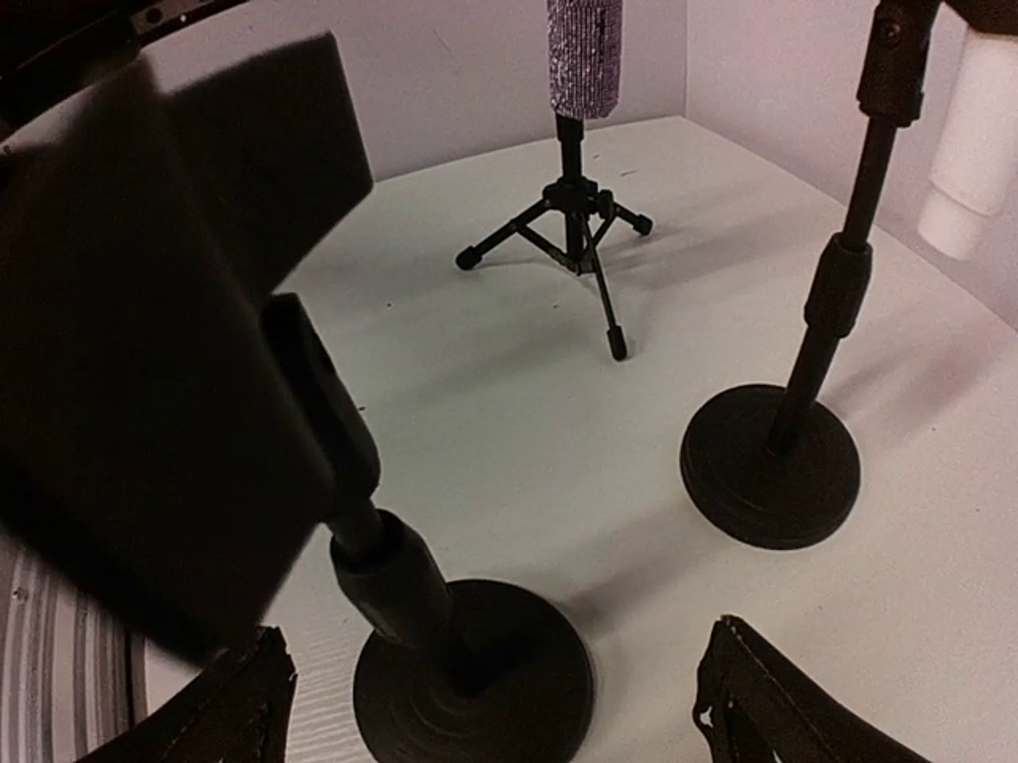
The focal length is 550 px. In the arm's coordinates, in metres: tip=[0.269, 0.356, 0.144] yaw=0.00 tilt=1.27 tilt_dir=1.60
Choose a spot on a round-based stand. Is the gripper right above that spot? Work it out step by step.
Round-based stand: pixel (772, 501)
Going straight down, the gripper lands at: (533, 753)
Error right in the picture ≈ 0.132 m
Error up in the picture ≈ 0.109 m
Picture right, in the arm's axes = (cos(yaw), sin(yaw)) = (cos(0.00), sin(0.00)) = (1.000, 0.000)
Picture up, in the arm's axes = (-sin(yaw), cos(yaw)) = (0.000, 1.000)
Move = error right · picture right + error up · picture up = 0.132 · (1.000, 0.000) + 0.109 · (0.000, 1.000) = (0.132, 0.109) m
Goal = tip + move = (0.269, 0.356) + (0.132, 0.109) = (0.401, 0.465) m
Length of the move = √(0.132² + 0.109²) = 0.171 m
Lined up (within 0.02 m)? 0.171 ≥ 0.02, so no
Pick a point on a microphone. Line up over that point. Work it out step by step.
Microphone: pixel (584, 27)
Going straight down, the gripper lands at: (533, 753)
Error right in the picture ≈ 0.054 m
Error up in the picture ≈ 0.252 m
Picture right, in the arm's axes = (cos(yaw), sin(yaw)) = (cos(0.00), sin(0.00)) = (1.000, 0.000)
Picture up, in the arm's axes = (-sin(yaw), cos(yaw)) = (0.000, 1.000)
Move = error right · picture right + error up · picture up = 0.054 · (1.000, 0.000) + 0.252 · (0.000, 1.000) = (0.054, 0.252) m
Goal = tip + move = (0.269, 0.356) + (0.054, 0.252) = (0.323, 0.608) m
Length of the move = √(0.054² + 0.252²) = 0.258 m
Lined up before the move (within 0.02 m)? 0.258 ≥ 0.02, so no
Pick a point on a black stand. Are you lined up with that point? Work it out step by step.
Black stand: pixel (575, 194)
Going straight down, the gripper lands at: (533, 753)
Error right in the picture ≈ 0.055 m
Error up in the picture ≈ 0.333 m
Picture right, in the arm's axes = (cos(yaw), sin(yaw)) = (cos(0.00), sin(0.00)) = (1.000, 0.000)
Picture up, in the arm's axes = (-sin(yaw), cos(yaw)) = (0.000, 1.000)
Move = error right · picture right + error up · picture up = 0.055 · (1.000, 0.000) + 0.333 · (0.000, 1.000) = (0.055, 0.333) m
Goal = tip + move = (0.269, 0.356) + (0.055, 0.333) = (0.324, 0.689) m
Length of the move = √(0.055² + 0.333²) = 0.338 m
Lined up (within 0.02 m)? 0.338 ≥ 0.02, so no
